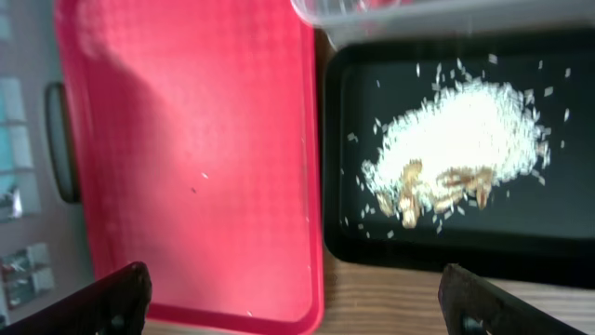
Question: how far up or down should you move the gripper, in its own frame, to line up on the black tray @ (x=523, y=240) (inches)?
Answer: down 3.8 in

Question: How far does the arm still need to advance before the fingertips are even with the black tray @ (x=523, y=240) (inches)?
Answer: 5.5 in

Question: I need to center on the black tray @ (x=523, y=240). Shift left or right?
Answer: right

